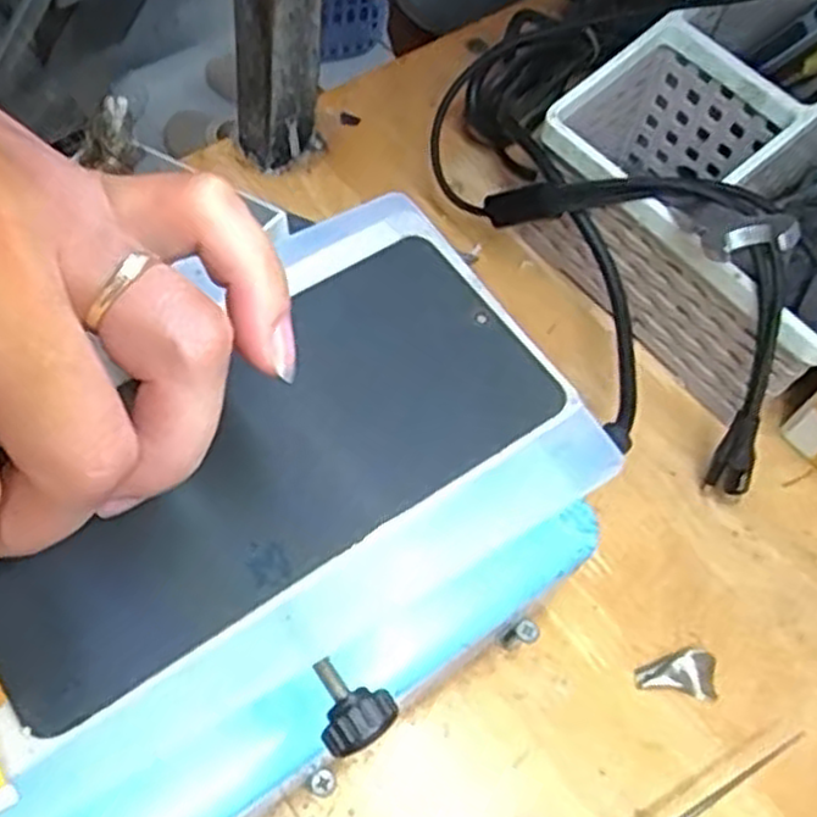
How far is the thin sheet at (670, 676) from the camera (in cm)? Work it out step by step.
Endpoints: (633, 674), (715, 674)
Actual span ≈ 3.0 cm
Span in the image = 715 − 633 = 82 px
Focal length ≈ 890 px
Distance from the camera = focal length × actual span / span in the image = 890 × 3.0 / 82 = 32.6 cm
